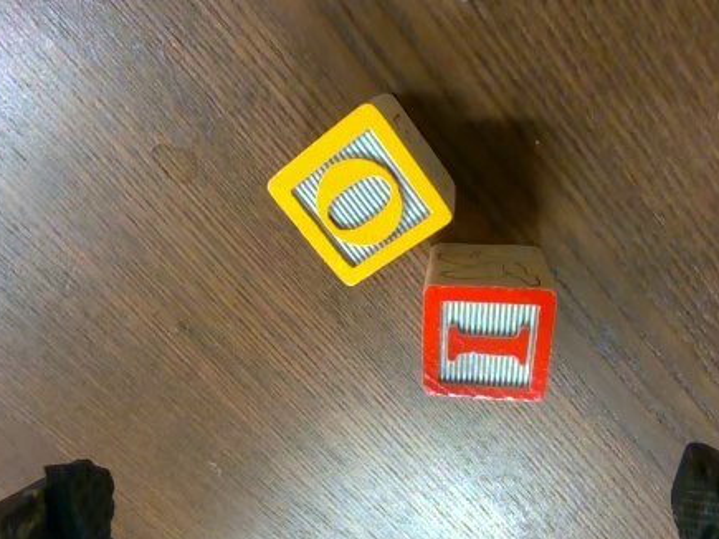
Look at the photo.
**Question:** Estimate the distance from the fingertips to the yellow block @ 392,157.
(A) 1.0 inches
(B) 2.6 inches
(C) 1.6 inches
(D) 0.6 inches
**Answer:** B

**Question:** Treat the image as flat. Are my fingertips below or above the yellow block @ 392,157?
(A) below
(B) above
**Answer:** A

